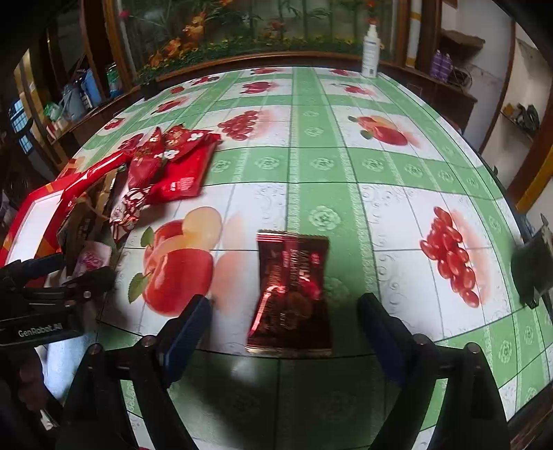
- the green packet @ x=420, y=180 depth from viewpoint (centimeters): Not in the image
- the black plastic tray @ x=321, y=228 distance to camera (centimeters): Not in this picture
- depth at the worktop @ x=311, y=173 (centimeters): 18
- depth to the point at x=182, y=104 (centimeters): 34
